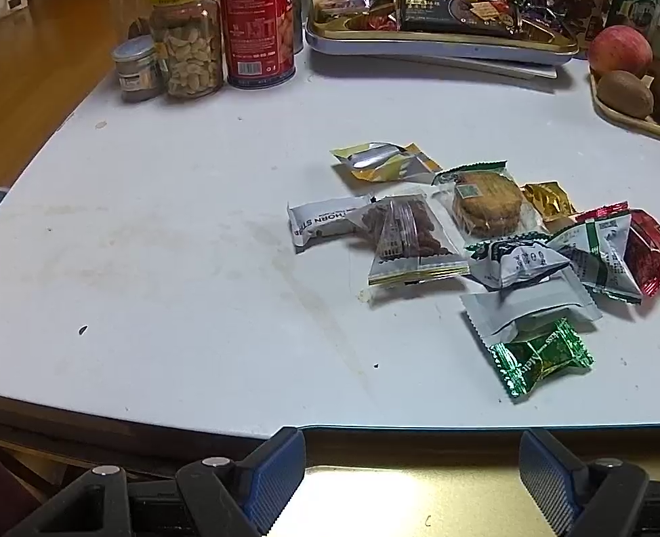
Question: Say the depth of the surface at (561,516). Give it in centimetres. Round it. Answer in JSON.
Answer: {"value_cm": 10}

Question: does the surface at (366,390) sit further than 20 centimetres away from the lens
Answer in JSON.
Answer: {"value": true}

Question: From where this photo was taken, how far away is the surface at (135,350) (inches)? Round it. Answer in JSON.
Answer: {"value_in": 12}

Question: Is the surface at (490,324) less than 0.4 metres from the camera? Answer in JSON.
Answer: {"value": true}

